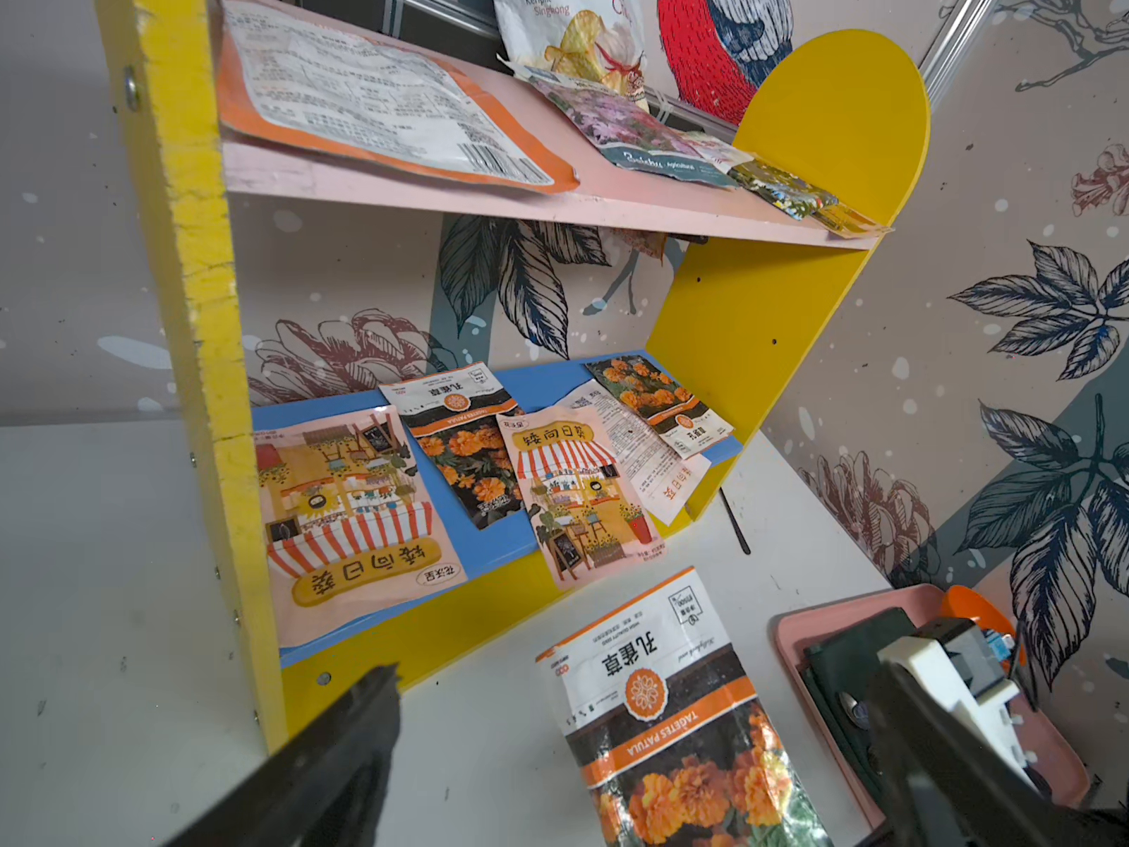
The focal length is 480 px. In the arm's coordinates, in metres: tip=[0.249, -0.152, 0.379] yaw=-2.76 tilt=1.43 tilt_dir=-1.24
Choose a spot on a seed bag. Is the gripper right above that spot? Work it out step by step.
Seed bag: pixel (668, 703)
Going straight down, the gripper lands: below the picture
Error right in the picture ≈ 0.076 m
Error up in the picture ≈ 0.074 m
Picture right, in the arm's axes = (cos(yaw), sin(yaw)) = (cos(-2.76), sin(-2.76)) = (-0.928, -0.372)
Picture up, in the arm's axes = (-sin(yaw), cos(yaw)) = (0.372, -0.928)
Move = error right * picture right + error up * picture up = 0.076 * (-0.928, -0.372) + 0.074 * (0.372, -0.928) = (-0.043, -0.097) m
Target = tip + move = (0.249, -0.152) + (-0.043, -0.097) = (0.206, -0.249) m
Distance to move = sqrt((-0.043)^2 + (-0.097)^2) = 0.106 m
Lined up (within 0.02 m)? 0.106 >= 0.02, so no
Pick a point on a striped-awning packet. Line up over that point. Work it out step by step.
Striped-awning packet: pixel (353, 529)
Going straight down, the gripper lands: below the picture
Error right in the picture ≈ -0.127 m
Error up in the picture ≈ 0.178 m
Picture right, in the arm's axes = (cos(yaw), sin(yaw)) = (cos(-2.76), sin(-2.76)) = (-0.928, -0.372)
Picture up, in the arm's axes = (-sin(yaw), cos(yaw)) = (0.372, -0.928)
Move = error right * picture right + error up * picture up = -0.127 * (-0.928, -0.372) + 0.178 * (0.372, -0.928) = (0.184, -0.118) m
Target = tip + move = (0.249, -0.152) + (0.184, -0.118) = (0.433, -0.270) m
Distance to move = sqrt(0.184^2 + (-0.118)^2) = 0.219 m
Already lined up (within 0.02 m)? 0.219 >= 0.02, so no
